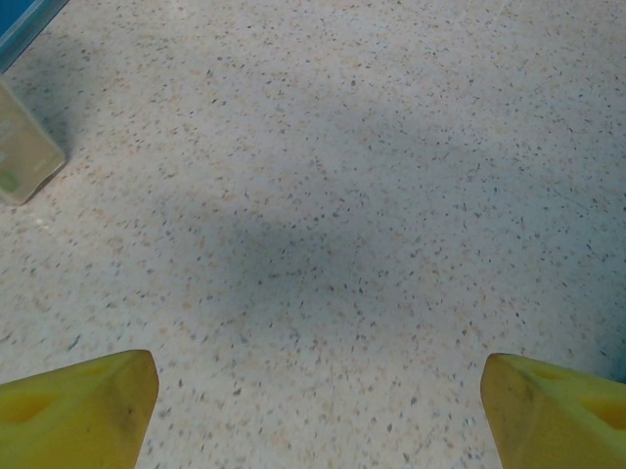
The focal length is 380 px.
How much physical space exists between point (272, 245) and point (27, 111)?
0.470 feet

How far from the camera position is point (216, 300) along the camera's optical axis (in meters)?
0.21

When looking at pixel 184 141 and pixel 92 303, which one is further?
pixel 184 141

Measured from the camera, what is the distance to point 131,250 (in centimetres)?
21.3

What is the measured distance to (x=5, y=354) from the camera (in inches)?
7.31

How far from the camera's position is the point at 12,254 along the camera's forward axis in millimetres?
205

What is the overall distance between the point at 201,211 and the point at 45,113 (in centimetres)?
12.3

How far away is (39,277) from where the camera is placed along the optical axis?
0.20 metres

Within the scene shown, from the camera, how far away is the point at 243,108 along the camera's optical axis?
0.26m

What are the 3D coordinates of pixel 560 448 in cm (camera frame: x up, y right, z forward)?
(-3.7, 4.2, 6.4)

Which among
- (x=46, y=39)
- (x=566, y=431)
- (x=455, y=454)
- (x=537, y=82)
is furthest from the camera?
(x=537, y=82)

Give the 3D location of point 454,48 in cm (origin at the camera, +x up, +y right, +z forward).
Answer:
(15.1, 11.5, 30.7)

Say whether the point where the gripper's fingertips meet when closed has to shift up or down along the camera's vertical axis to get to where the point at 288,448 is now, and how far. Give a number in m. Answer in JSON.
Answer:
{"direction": "down", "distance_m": 0.070}

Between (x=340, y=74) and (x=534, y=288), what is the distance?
197 mm

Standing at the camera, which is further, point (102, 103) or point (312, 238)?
point (102, 103)

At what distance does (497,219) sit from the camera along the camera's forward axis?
0.25 metres

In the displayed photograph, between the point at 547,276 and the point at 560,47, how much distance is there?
21.6 centimetres

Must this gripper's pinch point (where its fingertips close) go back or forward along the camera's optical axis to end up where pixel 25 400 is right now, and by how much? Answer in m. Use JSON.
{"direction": "back", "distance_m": 0.023}

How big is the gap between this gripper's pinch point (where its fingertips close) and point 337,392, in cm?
11.4

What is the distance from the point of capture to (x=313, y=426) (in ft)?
0.62

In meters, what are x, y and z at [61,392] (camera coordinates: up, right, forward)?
(-0.029, -0.046, 0.069)

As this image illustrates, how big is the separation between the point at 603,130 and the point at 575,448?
314 millimetres

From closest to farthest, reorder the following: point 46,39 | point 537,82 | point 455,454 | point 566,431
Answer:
point 566,431, point 455,454, point 46,39, point 537,82

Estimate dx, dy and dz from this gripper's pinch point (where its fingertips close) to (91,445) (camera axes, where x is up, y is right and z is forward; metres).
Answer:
(-0.004, -0.042, -0.024)

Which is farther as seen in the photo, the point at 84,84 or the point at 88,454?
the point at 84,84

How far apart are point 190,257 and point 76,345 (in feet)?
0.23

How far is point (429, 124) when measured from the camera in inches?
10.74
